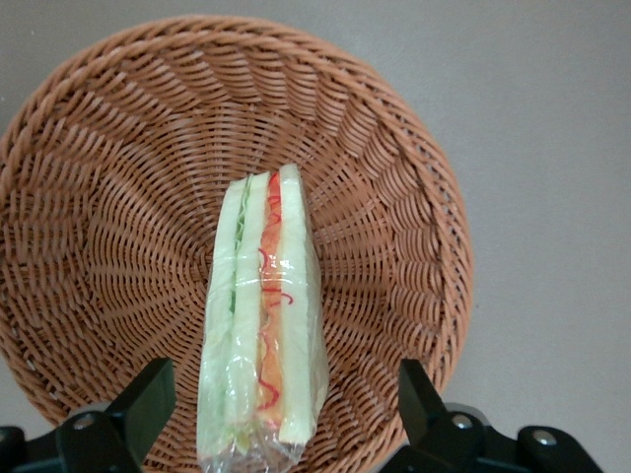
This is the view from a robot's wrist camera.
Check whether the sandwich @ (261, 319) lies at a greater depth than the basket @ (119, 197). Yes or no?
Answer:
No.
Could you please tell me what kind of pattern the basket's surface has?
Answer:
A woven wicker pattern
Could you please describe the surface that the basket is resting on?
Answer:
The basket is resting on a plain, smooth grey surface.
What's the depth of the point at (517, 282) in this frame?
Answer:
About 26.8 centimetres.
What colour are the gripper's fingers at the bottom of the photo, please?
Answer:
Black
